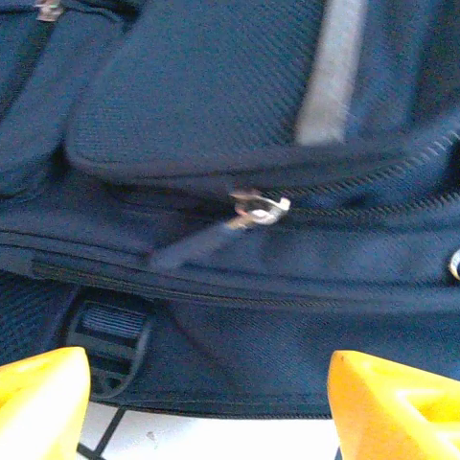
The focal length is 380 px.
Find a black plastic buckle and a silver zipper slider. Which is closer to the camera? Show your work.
Black plastic buckle: at (111, 325), depth ~ 14.8 cm
Silver zipper slider: at (47, 13), depth ~ 18.8 cm
Comparison: 14.8 < 18.8
Closer to the camera: black plastic buckle
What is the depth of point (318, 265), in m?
0.115
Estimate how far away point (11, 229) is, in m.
0.136
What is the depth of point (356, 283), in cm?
11.7
